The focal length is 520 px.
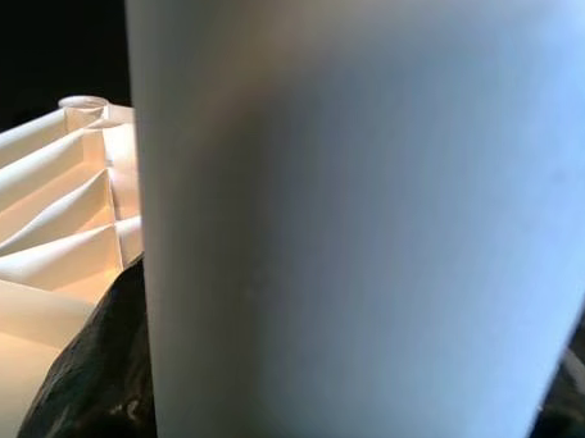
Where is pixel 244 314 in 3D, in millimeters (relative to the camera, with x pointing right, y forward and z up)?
(-5, 54, -10)

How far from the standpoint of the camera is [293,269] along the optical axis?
5.1 cm

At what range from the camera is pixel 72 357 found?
6.4cm

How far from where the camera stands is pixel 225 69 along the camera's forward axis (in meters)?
0.05

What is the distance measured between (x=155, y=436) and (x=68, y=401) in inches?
0.43

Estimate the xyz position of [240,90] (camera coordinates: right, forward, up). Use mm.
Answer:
(-5, 46, 12)

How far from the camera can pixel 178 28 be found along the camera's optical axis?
1.83 inches

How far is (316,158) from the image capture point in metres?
0.05

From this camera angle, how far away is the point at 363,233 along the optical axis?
0.05 metres

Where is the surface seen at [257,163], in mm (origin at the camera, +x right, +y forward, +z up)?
(-3, 48, 5)

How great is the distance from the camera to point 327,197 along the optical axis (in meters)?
0.05

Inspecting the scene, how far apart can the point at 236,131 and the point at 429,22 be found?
0.061ft

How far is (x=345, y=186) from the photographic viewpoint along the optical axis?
0.05 metres

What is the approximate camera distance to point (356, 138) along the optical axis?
4.6 centimetres

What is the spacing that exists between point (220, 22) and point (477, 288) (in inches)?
1.41

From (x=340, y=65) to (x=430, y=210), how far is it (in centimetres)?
1.6

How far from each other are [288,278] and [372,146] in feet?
0.05
